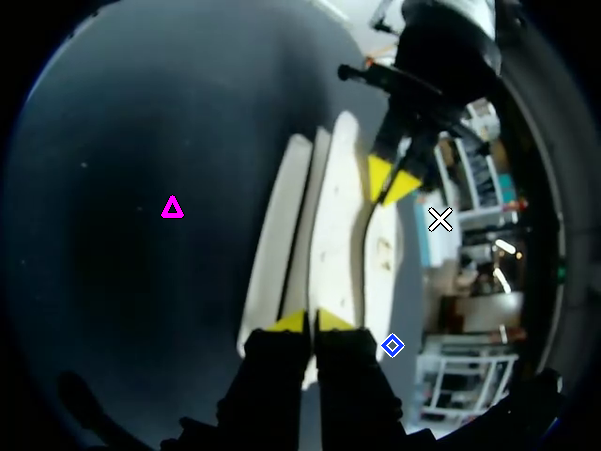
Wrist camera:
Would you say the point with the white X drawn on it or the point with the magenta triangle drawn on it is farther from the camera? The point with the white X drawn on it.
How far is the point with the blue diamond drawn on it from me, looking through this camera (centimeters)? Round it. ~29 centimetres.
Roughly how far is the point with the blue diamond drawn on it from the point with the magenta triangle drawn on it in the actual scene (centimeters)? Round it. ~36 centimetres.
